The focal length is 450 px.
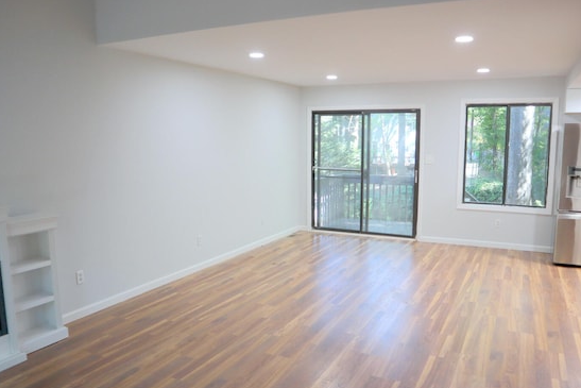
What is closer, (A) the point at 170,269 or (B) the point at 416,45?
(B) the point at 416,45

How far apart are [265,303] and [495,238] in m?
3.86

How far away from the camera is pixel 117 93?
13.7 ft

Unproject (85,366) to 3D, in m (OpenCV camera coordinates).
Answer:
(-1.40, 1.18, 3.06)

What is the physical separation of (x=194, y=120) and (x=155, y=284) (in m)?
1.86

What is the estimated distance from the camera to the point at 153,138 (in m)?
4.61

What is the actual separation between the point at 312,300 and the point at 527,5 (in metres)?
2.94

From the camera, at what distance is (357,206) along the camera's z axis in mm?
7349

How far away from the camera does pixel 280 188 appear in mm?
7038

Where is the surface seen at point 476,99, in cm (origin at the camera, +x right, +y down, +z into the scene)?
(260, -132, 630)

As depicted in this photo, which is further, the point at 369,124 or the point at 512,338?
the point at 369,124

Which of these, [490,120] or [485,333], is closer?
[485,333]

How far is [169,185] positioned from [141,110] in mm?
845

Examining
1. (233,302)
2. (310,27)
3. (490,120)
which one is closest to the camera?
(310,27)

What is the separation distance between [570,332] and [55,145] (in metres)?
4.41

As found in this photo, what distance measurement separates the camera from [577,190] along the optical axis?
17.8 ft

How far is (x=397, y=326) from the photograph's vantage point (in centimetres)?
368

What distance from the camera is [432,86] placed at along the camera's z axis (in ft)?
21.4

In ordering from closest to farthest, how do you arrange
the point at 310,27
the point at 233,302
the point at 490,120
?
the point at 310,27 → the point at 233,302 → the point at 490,120

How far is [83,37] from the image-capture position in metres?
3.83

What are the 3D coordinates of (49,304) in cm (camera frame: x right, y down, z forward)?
(-187, 86, 348)

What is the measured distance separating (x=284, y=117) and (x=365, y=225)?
218 cm

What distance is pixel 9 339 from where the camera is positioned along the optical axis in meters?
3.09
